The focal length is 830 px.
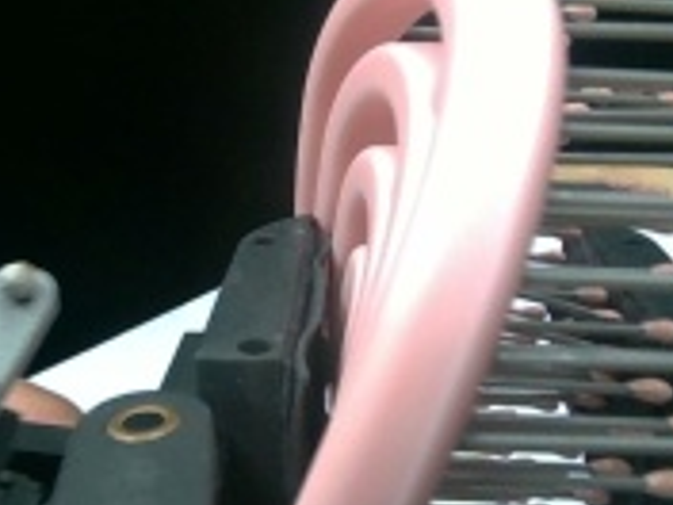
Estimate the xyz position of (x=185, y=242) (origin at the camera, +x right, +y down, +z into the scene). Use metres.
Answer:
(-0.226, -0.015, 1.265)

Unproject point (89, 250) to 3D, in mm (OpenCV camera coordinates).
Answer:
(-344, -3, 1183)

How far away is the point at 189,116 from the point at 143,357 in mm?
798

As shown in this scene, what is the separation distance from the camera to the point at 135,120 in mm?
1184

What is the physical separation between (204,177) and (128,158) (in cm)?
12.4

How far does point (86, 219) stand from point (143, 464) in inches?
45.53

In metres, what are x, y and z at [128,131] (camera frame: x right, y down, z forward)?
(-0.292, -0.170, 1.180)

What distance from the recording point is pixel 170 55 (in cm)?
119.5

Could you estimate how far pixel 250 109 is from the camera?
1281mm

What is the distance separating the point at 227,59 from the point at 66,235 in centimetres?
34.7

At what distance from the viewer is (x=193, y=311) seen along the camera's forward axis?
52.3 centimetres

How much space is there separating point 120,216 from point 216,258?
0.556ft

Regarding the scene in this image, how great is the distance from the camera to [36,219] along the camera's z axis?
113.3cm

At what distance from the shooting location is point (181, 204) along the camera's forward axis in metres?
1.250

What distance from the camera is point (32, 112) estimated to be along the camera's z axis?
1100mm

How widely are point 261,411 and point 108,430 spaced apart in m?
0.014

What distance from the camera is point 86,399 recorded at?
0.452 metres

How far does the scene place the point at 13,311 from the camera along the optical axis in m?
0.123
